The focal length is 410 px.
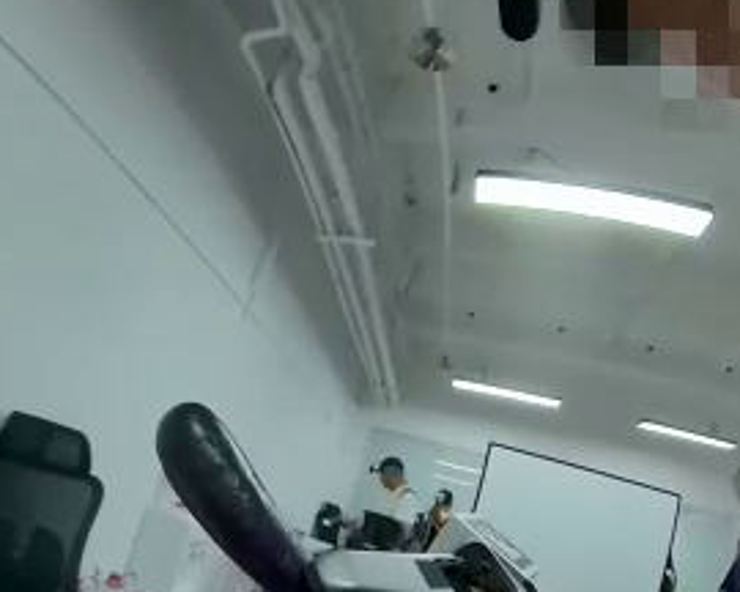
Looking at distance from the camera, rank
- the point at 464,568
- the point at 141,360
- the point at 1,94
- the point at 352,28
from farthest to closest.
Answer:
1. the point at 352,28
2. the point at 141,360
3. the point at 1,94
4. the point at 464,568

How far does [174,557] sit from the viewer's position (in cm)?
130.6

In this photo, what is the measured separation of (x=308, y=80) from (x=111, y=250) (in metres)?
0.955

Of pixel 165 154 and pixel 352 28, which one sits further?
pixel 352 28

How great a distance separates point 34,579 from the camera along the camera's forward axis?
738mm

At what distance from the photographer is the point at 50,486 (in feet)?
2.733

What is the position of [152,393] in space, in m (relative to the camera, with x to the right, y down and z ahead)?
(-0.798, 0.344, 1.357)

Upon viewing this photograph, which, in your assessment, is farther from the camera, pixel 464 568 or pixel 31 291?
pixel 31 291

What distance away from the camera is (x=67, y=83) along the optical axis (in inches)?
37.27

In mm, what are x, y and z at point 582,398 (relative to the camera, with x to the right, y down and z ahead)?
(1957, 837, 3741)

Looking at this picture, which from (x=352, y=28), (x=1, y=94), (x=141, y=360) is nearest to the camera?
(x=1, y=94)

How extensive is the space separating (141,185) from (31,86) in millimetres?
468

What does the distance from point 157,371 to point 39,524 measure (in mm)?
706

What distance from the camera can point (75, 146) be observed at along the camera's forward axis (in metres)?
1.002

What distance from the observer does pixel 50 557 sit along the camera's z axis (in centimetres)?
79.4

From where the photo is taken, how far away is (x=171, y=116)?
4.432 feet

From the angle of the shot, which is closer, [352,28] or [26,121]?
[26,121]

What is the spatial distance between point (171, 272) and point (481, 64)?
1.588 metres

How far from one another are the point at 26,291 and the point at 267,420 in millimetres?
1525

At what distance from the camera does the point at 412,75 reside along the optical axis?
1.988 metres

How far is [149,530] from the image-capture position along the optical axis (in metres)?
1.346

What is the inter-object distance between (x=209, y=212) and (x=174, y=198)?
0.209 m

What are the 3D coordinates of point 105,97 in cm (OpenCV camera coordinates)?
(-74.3, -65.5, 107.9)
